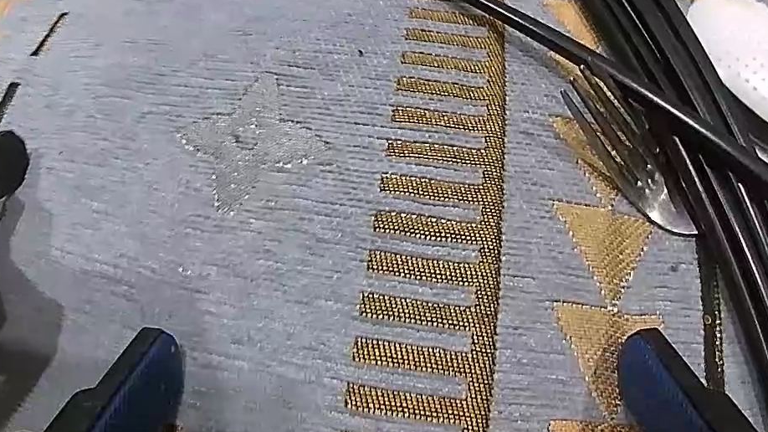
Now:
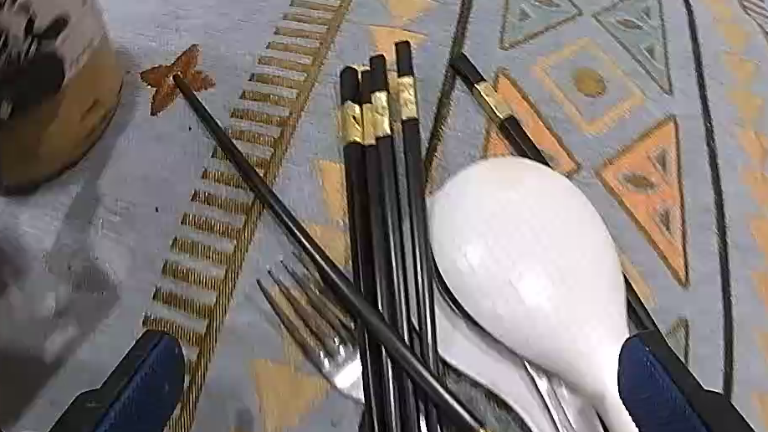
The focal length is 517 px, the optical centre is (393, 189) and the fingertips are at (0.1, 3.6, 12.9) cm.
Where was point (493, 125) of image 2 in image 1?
out of view
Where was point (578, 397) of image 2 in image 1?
out of view
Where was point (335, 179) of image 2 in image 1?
[572, 14]
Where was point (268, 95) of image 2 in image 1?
out of view
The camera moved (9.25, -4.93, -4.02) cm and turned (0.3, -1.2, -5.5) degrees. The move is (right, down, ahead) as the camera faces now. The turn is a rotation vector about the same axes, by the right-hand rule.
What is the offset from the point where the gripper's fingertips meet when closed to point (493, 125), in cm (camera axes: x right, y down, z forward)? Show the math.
Match in image 1: out of view, so can't triangulate
Estimated depth ≈ 21.8 cm
Right of the camera = (x - centre x) * depth / focal length = (493 - 393) * 21.8 / 517 = 4.2 cm
Down from the camera = (y - centre y) * depth / focal length = (125 - 189) * 21.8 / 517 = -2.7 cm
From the fingertips = (right, down, depth) - fingertips = (4.2, -2.7, 21.8) - (0.1, 3.6, 12.9) = (4.1, -6.3, 8.9) cm
Would the fingertips close on that exact spot? no
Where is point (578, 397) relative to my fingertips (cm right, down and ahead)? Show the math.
Match in image 1: out of view, so can't triangulate
Estimated depth ≈ 15.0 cm
Right of the camera ≈ 6.0 cm
Down from the camera ≈ 6.7 cm
From the fingertips = (right, down, depth) - fingertips = (6.0, 6.7, 15.0) - (0.1, 3.6, 12.9) = (5.9, 3.1, 2.1) cm
Would the fingertips close on that exact spot? no
